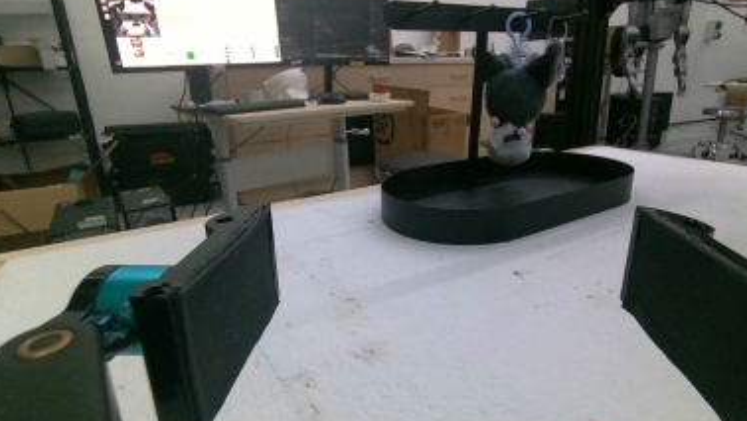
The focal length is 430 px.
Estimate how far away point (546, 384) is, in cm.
20.1
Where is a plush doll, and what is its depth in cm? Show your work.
Pixel: (516, 82)
Endpoints: (520, 163), (522, 64)
Size in pixels = √((522 - 520)² + (163 - 64)²) = 99 px
Actual size ≈ 11.3 cm
Distance = focal length × actual size / size in pixels = 430 × 11.3 / 99 = 49.1 cm
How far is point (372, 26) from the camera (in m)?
1.81
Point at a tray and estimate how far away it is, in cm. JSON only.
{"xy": [516, 206], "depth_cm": 36.6}
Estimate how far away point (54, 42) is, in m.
2.03
